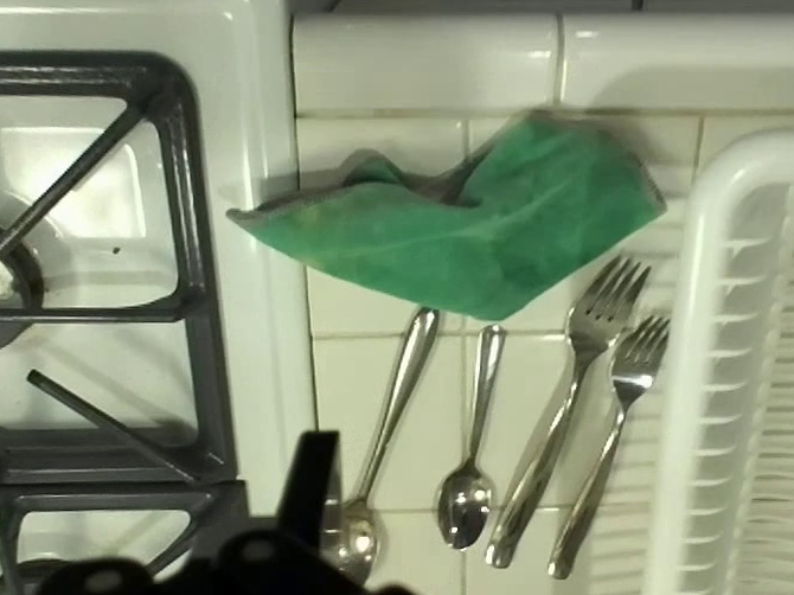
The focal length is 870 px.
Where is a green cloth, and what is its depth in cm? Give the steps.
Position in the image: (466, 242)
Opposite edges: (315, 268), (651, 183)
Size in pixels = sqrt((651 - 315)^2 + (268 - 183)^2) = 347 px
Real size: about 15.5 cm
Distance from the camera = focal length * real size / size in pixels = 870 * 15.5 / 347 = 38.9 cm
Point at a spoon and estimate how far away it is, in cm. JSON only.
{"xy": [466, 493], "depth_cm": 48.8}
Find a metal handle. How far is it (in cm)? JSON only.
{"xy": [582, 514], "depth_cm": 50.3}
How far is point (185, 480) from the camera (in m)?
0.490
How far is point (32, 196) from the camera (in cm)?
43.7
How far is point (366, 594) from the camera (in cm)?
9.8
